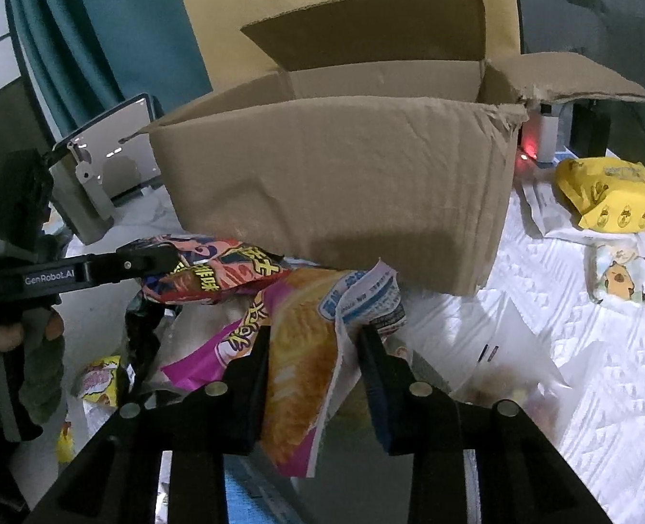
**Question:** Looking at this photo, what's the depth of the spot at pixel (x=525, y=140)?
**Answer:** Depth: 0.261 m.

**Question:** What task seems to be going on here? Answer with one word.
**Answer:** Packing

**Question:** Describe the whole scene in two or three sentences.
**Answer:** An open brown cardboard box sits on a table partly covered with a white quilted sheet, with colourful snack packets scattered around it. Two black gripper jaws reach in from the bottom of the view towards a packet with a purple and pink design, while another black device and part of a hand appear on the left. A teal curtain hangs in the background.

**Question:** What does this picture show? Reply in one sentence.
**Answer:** A black gripper is at a packaged bread-like snack in front of an open cardboard box, with other packets lying around.

**Question:** Find the real distance, not the image one, between the open cardboard box at (x=345, y=192) and the spot at (x=95, y=196).
**Answer:** Estimated: 0.403 m.

**Question:** What is the distance between the camera and the open cardboard box at (x=345, y=192)?
**Answer:** 0.153 m, roughly.

